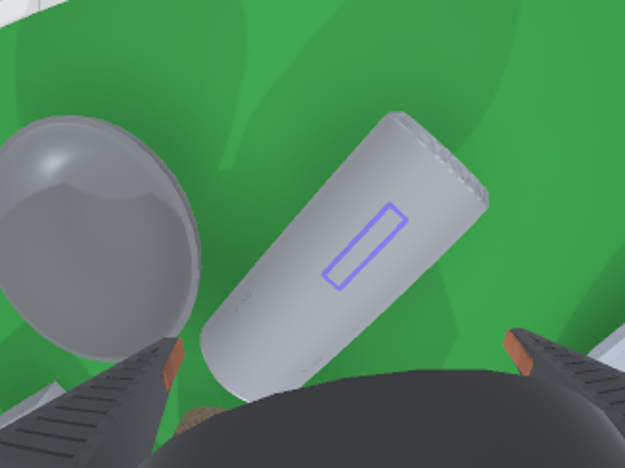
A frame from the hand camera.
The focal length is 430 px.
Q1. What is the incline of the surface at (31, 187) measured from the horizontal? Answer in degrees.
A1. 44

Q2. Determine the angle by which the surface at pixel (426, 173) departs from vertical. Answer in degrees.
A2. 74

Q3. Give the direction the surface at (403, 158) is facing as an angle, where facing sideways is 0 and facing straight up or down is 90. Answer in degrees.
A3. 54

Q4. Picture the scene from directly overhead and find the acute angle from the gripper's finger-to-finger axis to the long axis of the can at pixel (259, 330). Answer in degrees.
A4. 50

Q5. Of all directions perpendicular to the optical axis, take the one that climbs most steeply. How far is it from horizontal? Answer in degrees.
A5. 21

